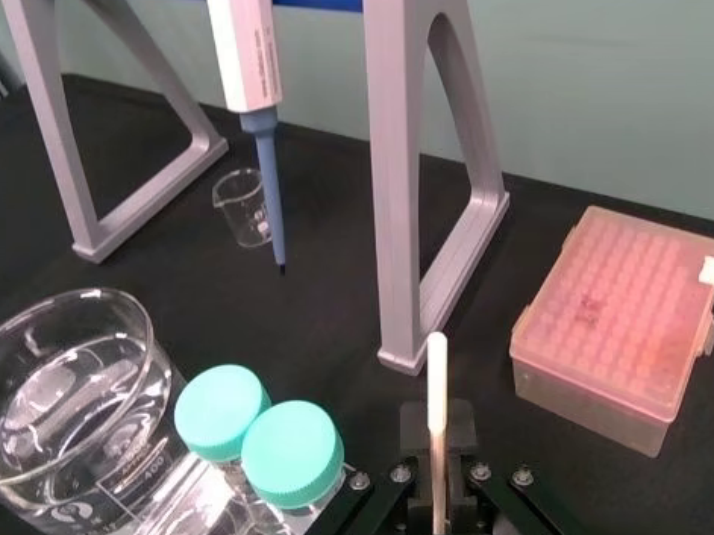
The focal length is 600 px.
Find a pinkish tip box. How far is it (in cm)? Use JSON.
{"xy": [611, 337], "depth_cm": 30.4}
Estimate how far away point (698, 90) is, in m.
0.65
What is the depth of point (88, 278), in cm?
46.8
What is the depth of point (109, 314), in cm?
28.8
